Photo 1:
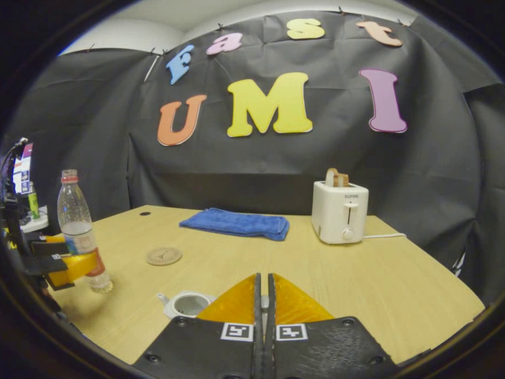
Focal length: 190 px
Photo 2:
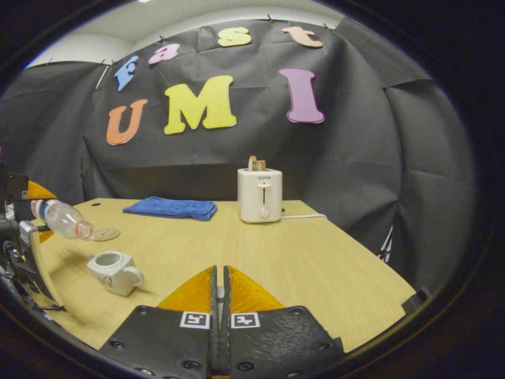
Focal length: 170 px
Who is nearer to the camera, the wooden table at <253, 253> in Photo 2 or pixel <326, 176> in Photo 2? the wooden table at <253, 253> in Photo 2
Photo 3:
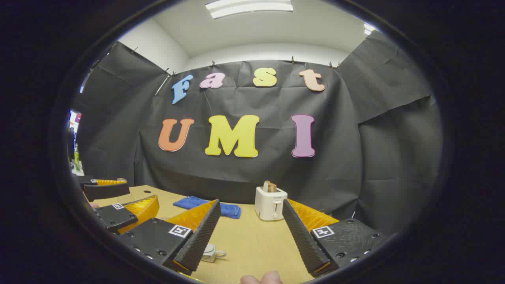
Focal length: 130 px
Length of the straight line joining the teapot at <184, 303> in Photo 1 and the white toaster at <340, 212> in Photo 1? 392 millimetres
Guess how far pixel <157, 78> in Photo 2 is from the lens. 658 millimetres
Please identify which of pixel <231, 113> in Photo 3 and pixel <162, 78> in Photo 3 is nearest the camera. pixel <231, 113> in Photo 3
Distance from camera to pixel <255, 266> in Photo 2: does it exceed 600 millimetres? no
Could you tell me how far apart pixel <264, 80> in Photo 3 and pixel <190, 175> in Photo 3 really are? 1005 millimetres
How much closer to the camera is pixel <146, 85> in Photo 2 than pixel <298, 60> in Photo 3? 419 millimetres
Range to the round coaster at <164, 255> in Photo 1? 367 millimetres
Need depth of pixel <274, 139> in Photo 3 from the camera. 774 millimetres
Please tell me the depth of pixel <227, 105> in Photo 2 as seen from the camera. 644 millimetres
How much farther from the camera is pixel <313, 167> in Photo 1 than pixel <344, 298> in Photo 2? 470 millimetres
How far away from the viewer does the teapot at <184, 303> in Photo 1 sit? 165 millimetres
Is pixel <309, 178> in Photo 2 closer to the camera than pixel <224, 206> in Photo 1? yes
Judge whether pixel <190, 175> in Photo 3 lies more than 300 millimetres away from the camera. yes
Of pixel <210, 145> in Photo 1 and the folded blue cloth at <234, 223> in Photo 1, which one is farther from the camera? pixel <210, 145> in Photo 1
